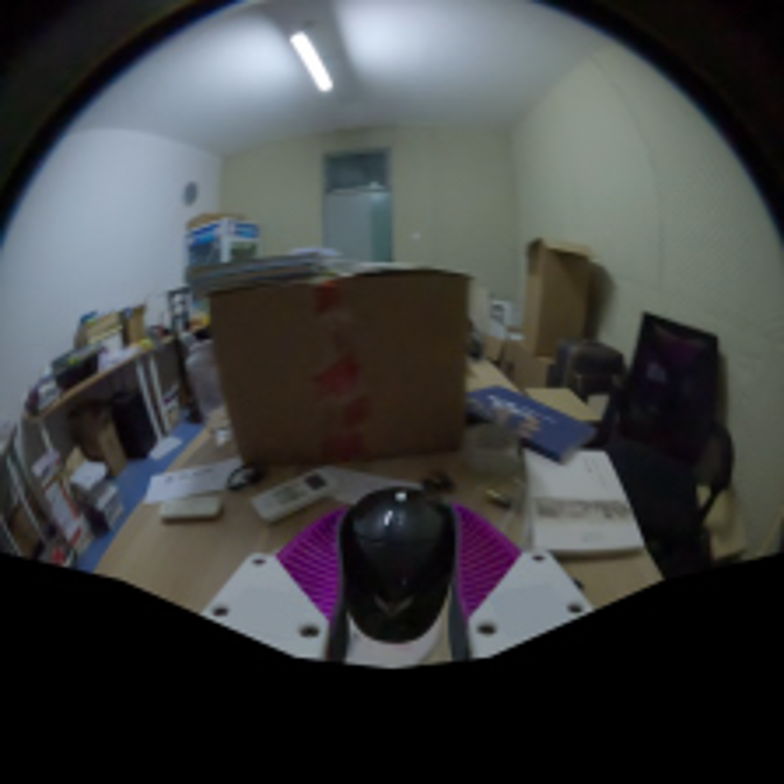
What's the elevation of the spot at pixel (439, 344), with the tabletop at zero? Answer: 20.5 cm
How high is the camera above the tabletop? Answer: 31.7 cm
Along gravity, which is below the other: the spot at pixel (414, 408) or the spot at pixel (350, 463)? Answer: the spot at pixel (350, 463)
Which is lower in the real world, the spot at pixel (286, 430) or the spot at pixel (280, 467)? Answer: the spot at pixel (280, 467)
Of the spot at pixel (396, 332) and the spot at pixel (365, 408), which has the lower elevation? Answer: the spot at pixel (365, 408)
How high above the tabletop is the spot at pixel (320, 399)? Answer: 12.9 cm
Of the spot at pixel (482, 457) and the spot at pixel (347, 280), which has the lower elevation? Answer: the spot at pixel (482, 457)
